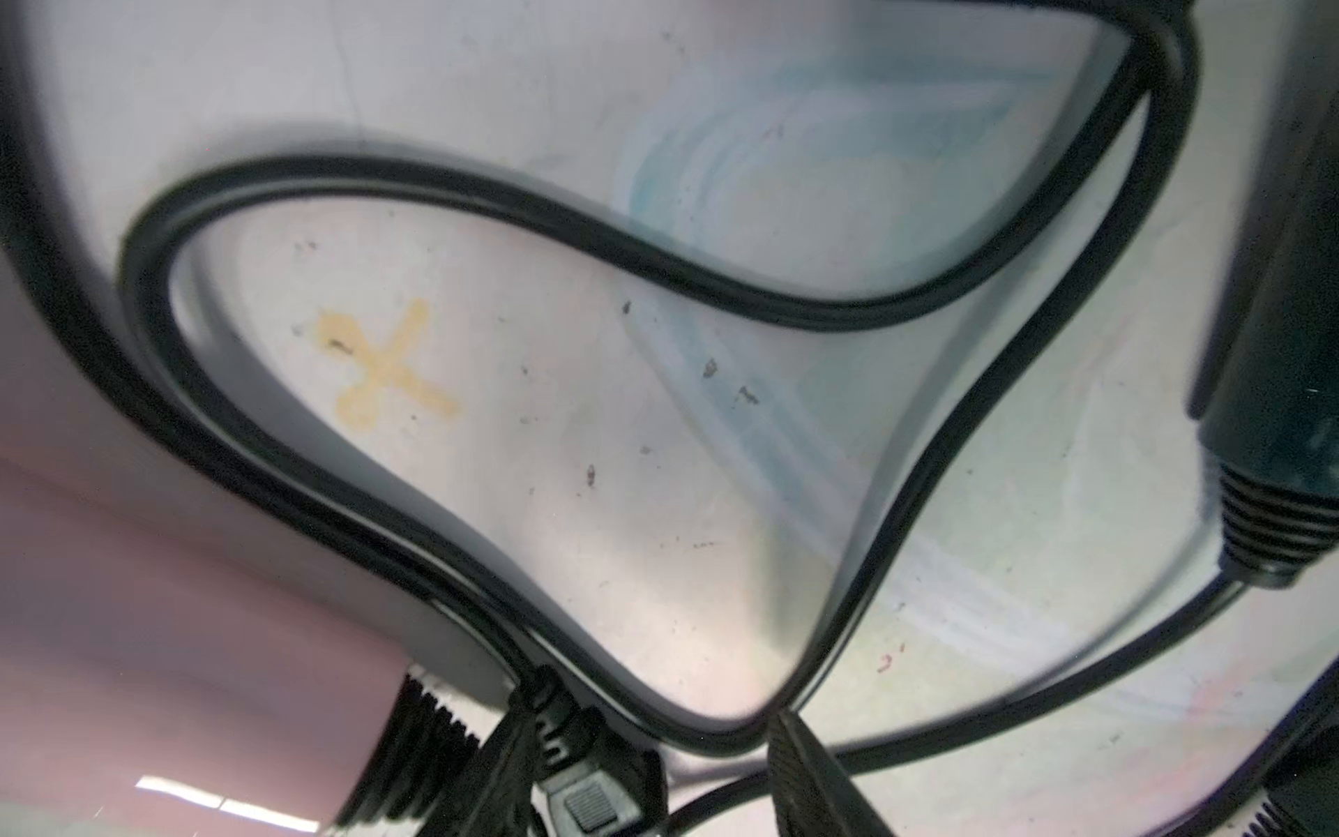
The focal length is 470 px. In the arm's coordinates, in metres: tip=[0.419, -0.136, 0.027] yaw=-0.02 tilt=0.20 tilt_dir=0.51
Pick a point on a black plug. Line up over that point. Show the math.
Black plug: pixel (579, 784)
Spot straight below the gripper: (645, 665)
Error right in the image ~ -0.016 m
Error up in the image ~ -0.013 m
Image right, in the arm's axes = (cos(yaw), sin(yaw)) = (cos(-0.02), sin(-0.02)) = (1.000, -0.020)
Image up, in the arm's axes = (-sin(yaw), cos(yaw)) = (0.020, 1.000)
Move = error right * image right + error up * image up = -0.016 * (1.000, -0.020) + (-0.013) * (0.020, 1.000) = (-0.016, -0.013) m
New position = tip + move = (0.419, -0.136) + (-0.016, -0.013) = (0.403, -0.149) m
Length of the move = sqrt((-0.016)**2 + (-0.013)**2) = 0.021 m
Lined up already (within 0.02 m)? 0.021 >= 0.02, so no
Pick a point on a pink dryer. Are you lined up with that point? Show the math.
Pink dryer: pixel (145, 653)
Spot straight below the gripper: (645, 665)
Error right in the image ~ -0.075 m
Error up in the image ~ 0.033 m
Image right, in the arm's axes = (cos(yaw), sin(yaw)) = (cos(-0.02), sin(-0.02)) = (1.000, -0.020)
Image up, in the arm's axes = (-sin(yaw), cos(yaw)) = (0.020, 1.000)
Move = error right * image right + error up * image up = -0.075 * (1.000, -0.020) + 0.033 * (0.020, 1.000) = (-0.074, 0.035) m
New position = tip + move = (0.419, -0.136) + (-0.074, 0.035) = (0.345, -0.101) m
Length of the move = sqrt((-0.074)**2 + 0.035**2) = 0.082 m
Lined up (within 0.02 m)? 0.082 >= 0.02, so no
